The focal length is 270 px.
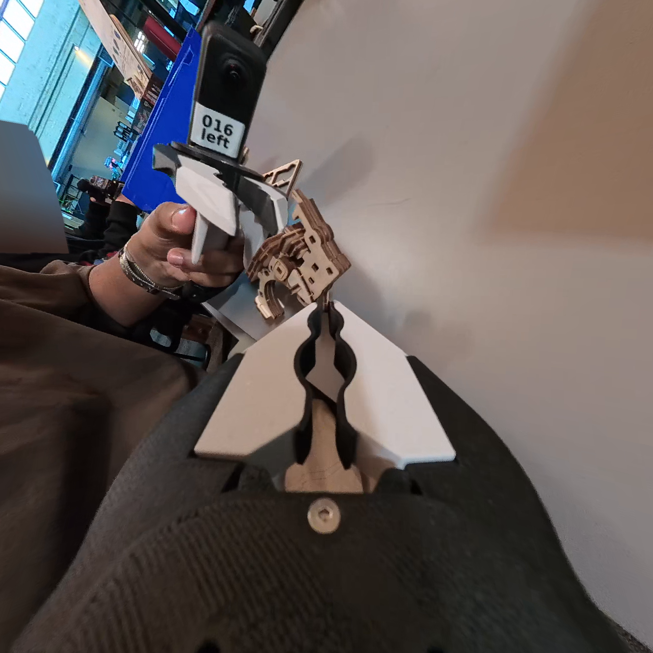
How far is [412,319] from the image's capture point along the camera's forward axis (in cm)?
13.7

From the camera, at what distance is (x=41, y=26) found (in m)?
3.931

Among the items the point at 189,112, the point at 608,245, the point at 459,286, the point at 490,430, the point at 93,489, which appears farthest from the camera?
the point at 189,112

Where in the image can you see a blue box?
[157,138]

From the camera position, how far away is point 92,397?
0.265 m

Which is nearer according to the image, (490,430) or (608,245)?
(490,430)

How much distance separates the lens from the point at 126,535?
5.1 cm

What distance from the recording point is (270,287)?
0.179 metres

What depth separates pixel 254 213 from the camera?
182mm

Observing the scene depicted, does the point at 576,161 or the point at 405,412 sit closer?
the point at 405,412

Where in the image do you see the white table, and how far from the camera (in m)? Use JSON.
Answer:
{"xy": [477, 159], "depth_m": 0.140}

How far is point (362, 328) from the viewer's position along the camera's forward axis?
0.358ft

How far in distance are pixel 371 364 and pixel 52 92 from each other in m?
6.929

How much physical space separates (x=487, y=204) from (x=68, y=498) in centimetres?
31.8

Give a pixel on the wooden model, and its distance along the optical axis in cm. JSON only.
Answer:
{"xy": [300, 251], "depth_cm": 13.9}

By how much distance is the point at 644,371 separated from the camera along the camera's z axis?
8.0 cm

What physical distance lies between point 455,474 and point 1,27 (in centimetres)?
712.4

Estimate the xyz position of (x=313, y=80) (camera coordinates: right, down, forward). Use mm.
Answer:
(-15, -288, 320)

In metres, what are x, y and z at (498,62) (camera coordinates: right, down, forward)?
(0.093, -0.143, 0.149)

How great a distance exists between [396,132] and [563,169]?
0.382 ft
